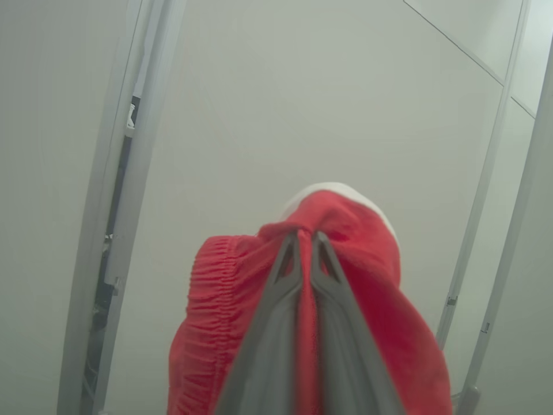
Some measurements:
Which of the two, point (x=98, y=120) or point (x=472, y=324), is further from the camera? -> Point (x=472, y=324) is further away.
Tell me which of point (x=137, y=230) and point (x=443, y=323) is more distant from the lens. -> Point (x=443, y=323), by depth.
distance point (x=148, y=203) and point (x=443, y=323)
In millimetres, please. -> Close to 989 mm.
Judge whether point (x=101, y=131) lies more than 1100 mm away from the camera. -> No.
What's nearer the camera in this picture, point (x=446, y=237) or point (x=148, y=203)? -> Point (x=148, y=203) is closer.
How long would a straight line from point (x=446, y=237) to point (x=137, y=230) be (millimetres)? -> It comes to 890 mm.
